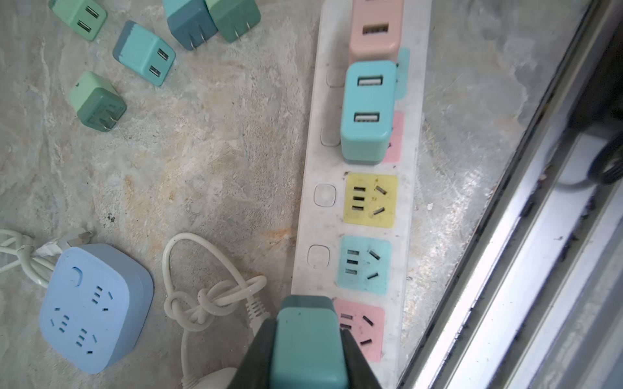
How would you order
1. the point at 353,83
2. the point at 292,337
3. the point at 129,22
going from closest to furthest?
the point at 292,337 → the point at 353,83 → the point at 129,22

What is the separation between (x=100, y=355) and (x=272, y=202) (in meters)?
0.209

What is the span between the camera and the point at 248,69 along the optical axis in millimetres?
215

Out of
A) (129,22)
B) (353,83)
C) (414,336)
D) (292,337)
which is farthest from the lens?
(129,22)

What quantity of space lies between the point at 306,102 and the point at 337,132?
0.195 ft

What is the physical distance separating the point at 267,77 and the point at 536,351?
0.290 meters

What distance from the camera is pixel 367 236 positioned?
150 millimetres

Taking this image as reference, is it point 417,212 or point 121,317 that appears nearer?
point 417,212

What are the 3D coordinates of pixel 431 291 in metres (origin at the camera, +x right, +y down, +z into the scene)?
(0.100, 0.061, 0.167)

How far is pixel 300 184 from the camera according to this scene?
0.196 metres

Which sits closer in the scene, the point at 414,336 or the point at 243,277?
the point at 414,336

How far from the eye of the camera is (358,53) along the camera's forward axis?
0.113 meters

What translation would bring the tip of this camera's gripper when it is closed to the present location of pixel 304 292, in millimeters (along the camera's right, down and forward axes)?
(3, 8, 65)

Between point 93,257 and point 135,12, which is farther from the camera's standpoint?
point 135,12

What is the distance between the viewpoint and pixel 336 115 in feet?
0.524

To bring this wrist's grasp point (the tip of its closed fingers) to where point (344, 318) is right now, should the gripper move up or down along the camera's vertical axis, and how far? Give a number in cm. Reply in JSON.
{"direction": "down", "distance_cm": 2.2}

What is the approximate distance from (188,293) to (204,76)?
0.683ft

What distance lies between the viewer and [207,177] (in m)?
0.220

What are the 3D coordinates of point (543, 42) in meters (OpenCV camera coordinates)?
(0.175, -0.111, 0.158)

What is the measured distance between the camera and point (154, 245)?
9.09 inches

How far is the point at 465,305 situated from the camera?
0.525 feet

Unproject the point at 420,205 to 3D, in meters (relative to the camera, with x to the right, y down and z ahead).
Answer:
(0.094, -0.001, 0.171)

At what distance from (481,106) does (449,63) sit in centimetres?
4.0

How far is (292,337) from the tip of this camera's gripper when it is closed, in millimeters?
19

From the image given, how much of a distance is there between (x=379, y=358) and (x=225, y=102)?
0.243m

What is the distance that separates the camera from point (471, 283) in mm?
159

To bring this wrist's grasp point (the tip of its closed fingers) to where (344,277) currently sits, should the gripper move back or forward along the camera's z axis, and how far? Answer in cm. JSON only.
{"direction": "forward", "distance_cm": 5.9}
